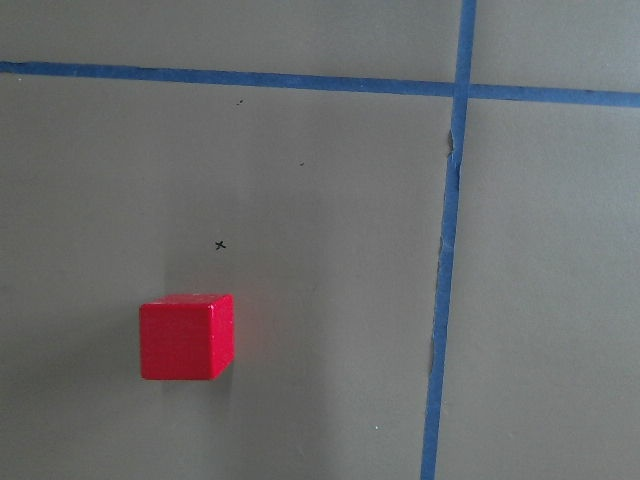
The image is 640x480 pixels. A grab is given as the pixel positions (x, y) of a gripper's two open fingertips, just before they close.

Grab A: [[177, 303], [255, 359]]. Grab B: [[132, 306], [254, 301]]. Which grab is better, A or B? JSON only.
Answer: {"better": "B", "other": "finger_hits_object"}

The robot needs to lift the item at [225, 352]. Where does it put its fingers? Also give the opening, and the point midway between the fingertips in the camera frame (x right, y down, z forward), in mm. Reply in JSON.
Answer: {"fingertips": [[137, 353], [249, 306]], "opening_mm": 88, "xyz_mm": [-90, 64, 325]}

